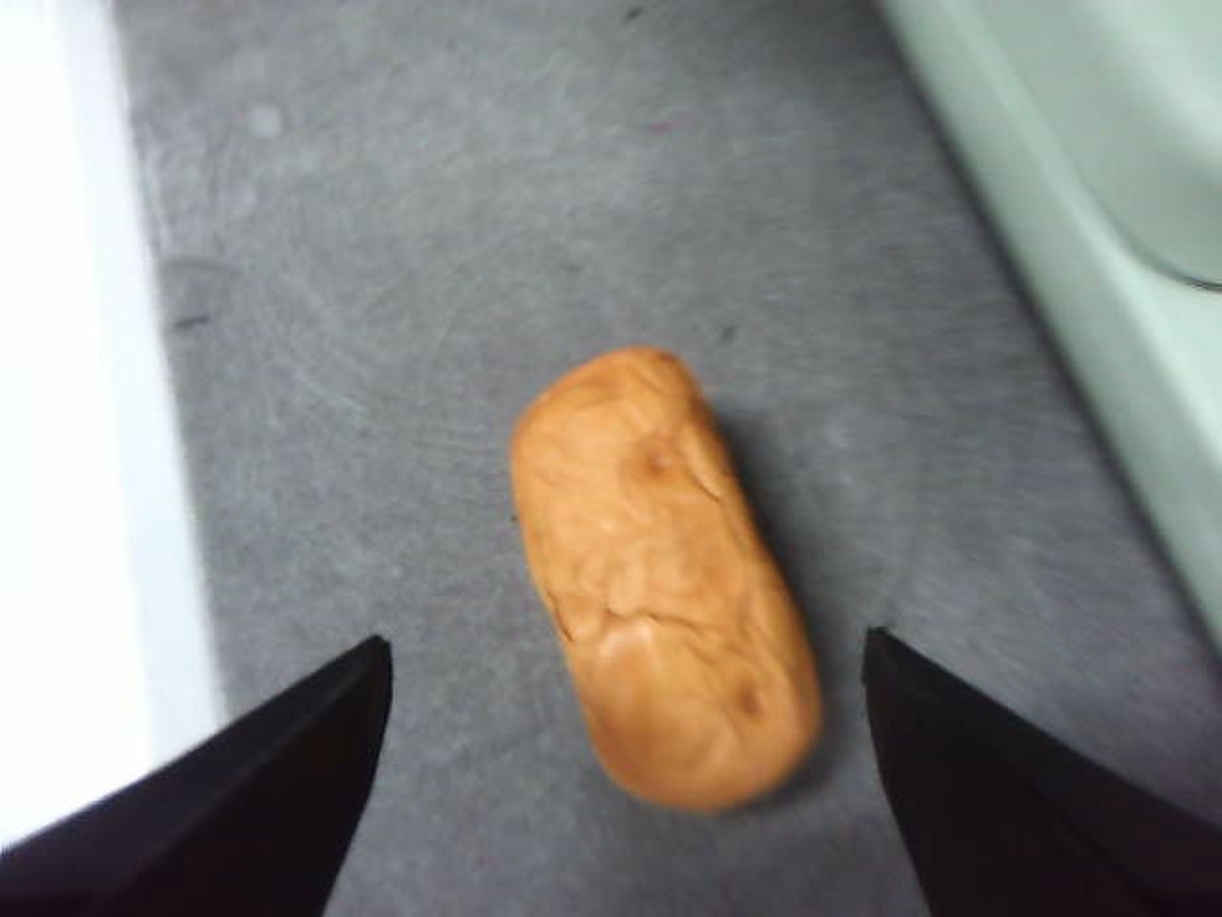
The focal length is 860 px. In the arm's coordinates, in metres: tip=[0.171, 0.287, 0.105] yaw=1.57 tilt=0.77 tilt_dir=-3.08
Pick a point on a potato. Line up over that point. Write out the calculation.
Potato: pixel (657, 575)
Going straight down, the gripper lands at: (640, 693)
Gap right in the image ≈ 0.003 m
Gap up in the image ≈ 0.020 m
Image right, in the arm's axes = (cos(yaw), sin(yaw)) = (cos(1.57), sin(1.57)) = (0.001, 1.000)
Image up, in the arm's axes = (-sin(yaw), cos(yaw)) = (-1.000, 0.001)
Move = gap right × image right + gap up × image up = 0.003 × (0.001, 1.000) + 0.020 × (-1.000, 0.001) = (-0.020, 0.003) m
New position = tip + move = (0.171, 0.287) + (-0.020, 0.003) = (0.151, 0.290) m
Distance to move = √((-0.020)² + 0.003²) = 0.02022 m
Lined up already (within 0.02 m)? 0.02022 ≥ 0.02, so no
